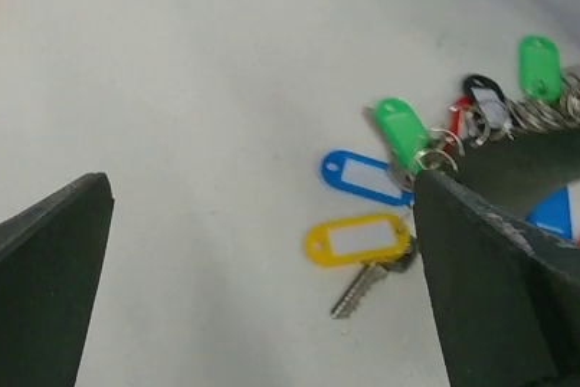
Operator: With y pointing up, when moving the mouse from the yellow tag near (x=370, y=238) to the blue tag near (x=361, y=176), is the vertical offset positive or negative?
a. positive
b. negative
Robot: a. positive
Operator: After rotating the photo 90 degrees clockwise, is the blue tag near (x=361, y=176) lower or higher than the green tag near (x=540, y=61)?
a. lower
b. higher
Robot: b. higher
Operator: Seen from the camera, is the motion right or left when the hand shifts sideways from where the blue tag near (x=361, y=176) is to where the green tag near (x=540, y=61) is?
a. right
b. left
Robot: a. right
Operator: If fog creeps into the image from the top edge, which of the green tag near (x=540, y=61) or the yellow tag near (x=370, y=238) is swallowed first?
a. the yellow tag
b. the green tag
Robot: b. the green tag
